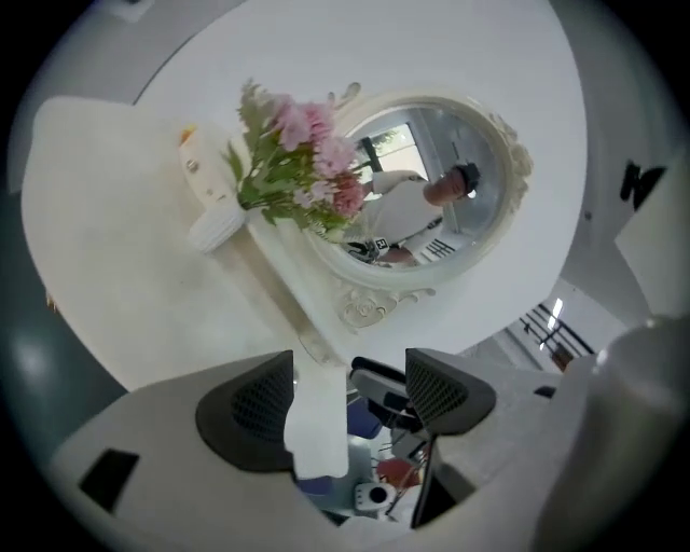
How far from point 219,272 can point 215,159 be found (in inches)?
8.31

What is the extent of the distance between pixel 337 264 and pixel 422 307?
1.105 feet

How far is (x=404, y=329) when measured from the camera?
582mm

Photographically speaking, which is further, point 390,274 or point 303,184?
point 390,274

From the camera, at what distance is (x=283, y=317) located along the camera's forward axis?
38.9cm

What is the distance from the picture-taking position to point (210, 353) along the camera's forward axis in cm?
18.6

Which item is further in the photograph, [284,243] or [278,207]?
[284,243]

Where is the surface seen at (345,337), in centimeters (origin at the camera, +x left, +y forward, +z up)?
(0.1, 48.3, -20.0)

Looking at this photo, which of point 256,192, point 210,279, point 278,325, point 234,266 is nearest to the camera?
point 256,192

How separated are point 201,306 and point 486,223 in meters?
0.710

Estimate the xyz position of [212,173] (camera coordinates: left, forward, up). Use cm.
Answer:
(24.3, 22.0, 18.4)

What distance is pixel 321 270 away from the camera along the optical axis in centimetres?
42.9

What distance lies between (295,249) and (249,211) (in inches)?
6.71

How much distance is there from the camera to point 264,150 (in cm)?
15.2

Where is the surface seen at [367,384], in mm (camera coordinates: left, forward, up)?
(-27, 183, -141)

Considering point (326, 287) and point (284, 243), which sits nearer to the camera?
point (284, 243)

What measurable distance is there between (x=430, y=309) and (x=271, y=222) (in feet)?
1.835

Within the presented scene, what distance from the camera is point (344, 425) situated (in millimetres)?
400

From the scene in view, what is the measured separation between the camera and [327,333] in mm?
387

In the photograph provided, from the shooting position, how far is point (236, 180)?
184 millimetres

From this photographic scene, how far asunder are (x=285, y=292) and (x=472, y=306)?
691 millimetres

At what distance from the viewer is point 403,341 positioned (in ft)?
2.030

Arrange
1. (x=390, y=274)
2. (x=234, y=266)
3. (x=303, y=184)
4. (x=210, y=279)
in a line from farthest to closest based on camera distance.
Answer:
(x=390, y=274) → (x=234, y=266) → (x=210, y=279) → (x=303, y=184)
